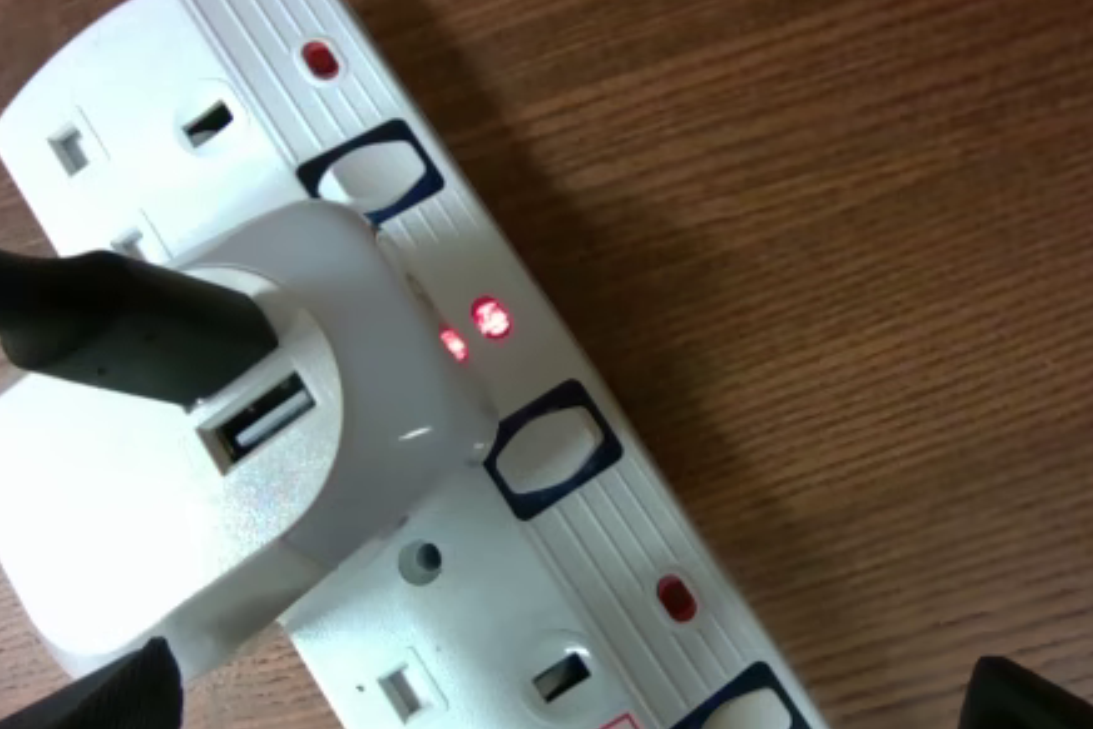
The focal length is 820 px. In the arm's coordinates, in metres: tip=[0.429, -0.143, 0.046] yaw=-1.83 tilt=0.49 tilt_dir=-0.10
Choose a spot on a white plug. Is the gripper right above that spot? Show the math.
White plug: at (154, 512)
Spot straight below the gripper: (589, 631)
Gap right in the image ≈ -0.053 m
Gap up in the image ≈ 0.020 m
Image right, in the arm's axes = (cos(yaw), sin(yaw)) = (cos(-1.83), sin(-1.83)) = (-0.256, -0.967)
Image up, in the arm's axes = (-sin(yaw), cos(yaw)) = (0.967, -0.256)
Move = gap right × image right + gap up × image up = -0.053 × (-0.256, -0.967) + 0.020 × (0.967, -0.256) = (0.033, 0.046) m
Goal = tip + move = (0.429, -0.143) + (0.033, 0.046) = (0.462, -0.097) m
Length of the move = √(0.033² + 0.046²) = 0.057 m
Lined up (within 0.02 m)? 0.057 ≥ 0.02, so no
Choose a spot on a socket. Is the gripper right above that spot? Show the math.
Socket: at (605, 524)
Spot straight below the gripper: (589, 631)
Gap right in the image ≈ 0.002 m
Gap up in the image ≈ 0.016 m
Image right, in the arm's axes = (cos(yaw), sin(yaw)) = (cos(-1.83), sin(-1.83)) = (-0.256, -0.967)
Image up, in the arm's axes = (-sin(yaw), cos(yaw)) = (0.967, -0.256)
Move = gap right × image right + gap up × image up = 0.002 × (-0.256, -0.967) + 0.016 × (0.967, -0.256) = (0.015, -0.006) m
Goal = tip + move = (0.429, -0.143) + (0.015, -0.006) = (0.444, -0.149) m
Length of the move = √(0.015² + (-0.006)²) = 0.016 m
Lined up (within 0.02 m)? 0.016 < 0.02, so yes
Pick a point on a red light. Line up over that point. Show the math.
Red light: at (485, 324)
Spot straight below the gripper: (589, 631)
Gap right in the image ≈ -0.018 m
Gap up in the image ≈ 0.049 m
Image right, in the arm's axes = (cos(yaw), sin(yaw)) = (cos(-1.83), sin(-1.83)) = (-0.256, -0.967)
Image up, in the arm's axes = (-sin(yaw), cos(yaw)) = (0.967, -0.256)
Move = gap right × image right + gap up × image up = -0.018 × (-0.256, -0.967) + 0.049 × (0.967, -0.256) = (0.052, 0.005) m
Goal = tip + move = (0.429, -0.143) + (0.052, 0.005) = (0.481, -0.138) m
Length of the move = √(0.052² + 0.005²) = 0.052 m
Lined up already (within 0.02 m)? 0.052 ≥ 0.02, so no
